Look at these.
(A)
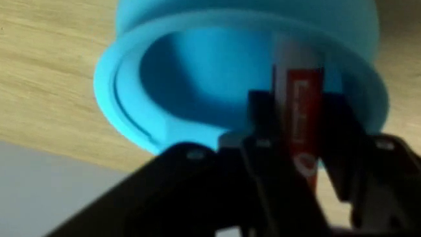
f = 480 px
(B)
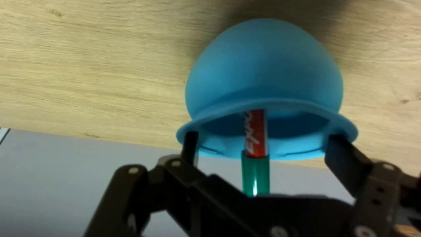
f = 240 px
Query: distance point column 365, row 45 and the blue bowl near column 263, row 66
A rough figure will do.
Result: About 14 cm, straight-line.
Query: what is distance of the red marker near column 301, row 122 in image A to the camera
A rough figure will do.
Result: I'd say 16 cm.
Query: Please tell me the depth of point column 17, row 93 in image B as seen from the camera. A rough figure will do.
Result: About 34 cm.
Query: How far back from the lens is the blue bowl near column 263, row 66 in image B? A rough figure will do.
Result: Looks like 13 cm.
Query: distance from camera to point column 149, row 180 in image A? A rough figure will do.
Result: It's about 11 cm away.
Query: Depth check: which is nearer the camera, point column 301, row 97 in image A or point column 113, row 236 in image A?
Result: Point column 113, row 236 in image A is nearer the lens.
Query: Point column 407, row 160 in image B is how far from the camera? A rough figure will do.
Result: Depth: 39 cm.
